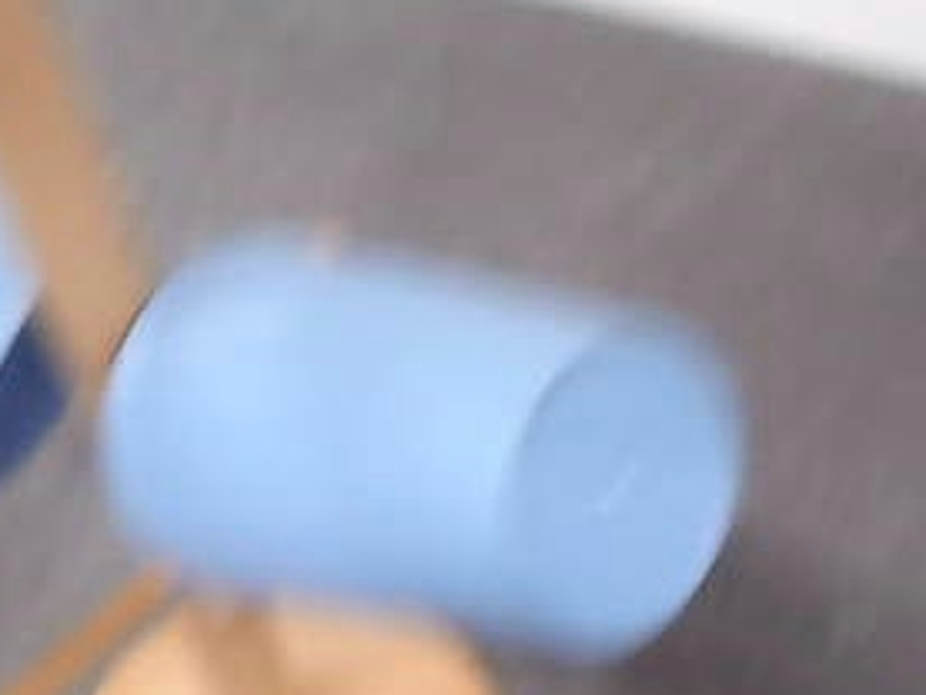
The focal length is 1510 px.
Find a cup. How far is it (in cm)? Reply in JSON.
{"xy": [386, 429], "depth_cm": 26.3}
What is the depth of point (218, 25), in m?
0.77
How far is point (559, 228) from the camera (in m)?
0.64
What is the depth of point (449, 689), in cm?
50.2
